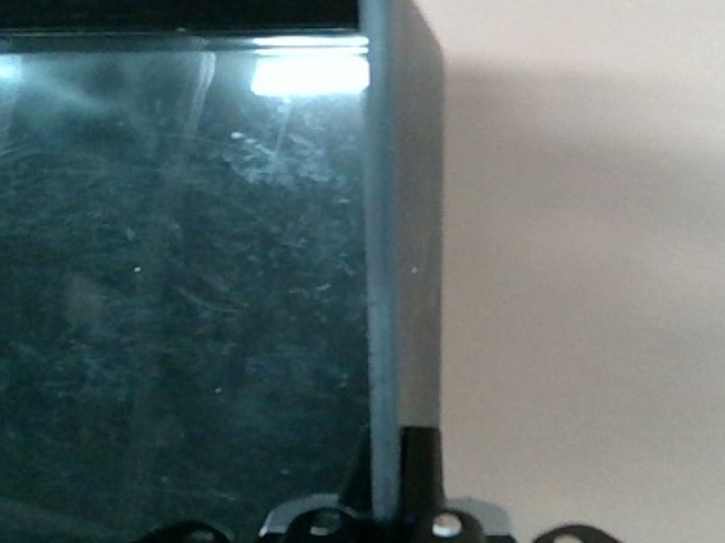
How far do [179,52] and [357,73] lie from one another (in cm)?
5.7

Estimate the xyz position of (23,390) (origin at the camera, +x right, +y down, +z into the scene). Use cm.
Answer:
(-11.3, 3.9, 26.7)

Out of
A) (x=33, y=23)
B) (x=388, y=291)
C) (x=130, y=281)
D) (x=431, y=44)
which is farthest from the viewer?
(x=130, y=281)

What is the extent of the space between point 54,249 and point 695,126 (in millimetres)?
243

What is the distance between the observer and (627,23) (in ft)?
0.900

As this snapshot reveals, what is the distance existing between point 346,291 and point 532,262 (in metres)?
0.106

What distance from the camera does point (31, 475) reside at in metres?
0.271

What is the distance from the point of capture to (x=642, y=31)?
274 millimetres

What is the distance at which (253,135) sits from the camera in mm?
234

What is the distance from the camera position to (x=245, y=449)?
9.87 inches

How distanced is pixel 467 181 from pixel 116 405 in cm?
15.5

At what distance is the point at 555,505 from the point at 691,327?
0.104 m

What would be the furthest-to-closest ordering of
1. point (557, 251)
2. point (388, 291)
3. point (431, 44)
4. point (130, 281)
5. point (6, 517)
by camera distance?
1. point (557, 251)
2. point (6, 517)
3. point (130, 281)
4. point (431, 44)
5. point (388, 291)

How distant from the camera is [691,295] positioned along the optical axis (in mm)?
302

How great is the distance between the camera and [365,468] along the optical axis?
0.466ft

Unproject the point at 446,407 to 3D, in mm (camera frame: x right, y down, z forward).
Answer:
(38, 60, 332)

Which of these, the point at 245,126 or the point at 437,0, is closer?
the point at 245,126

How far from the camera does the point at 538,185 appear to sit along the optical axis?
0.298 metres

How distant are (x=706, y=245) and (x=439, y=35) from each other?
0.468 feet

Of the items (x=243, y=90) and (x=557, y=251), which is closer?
(x=243, y=90)

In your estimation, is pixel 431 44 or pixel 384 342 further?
pixel 431 44

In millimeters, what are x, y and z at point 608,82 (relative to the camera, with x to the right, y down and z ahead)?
(99, -76, 282)

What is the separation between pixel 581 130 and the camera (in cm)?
28.9
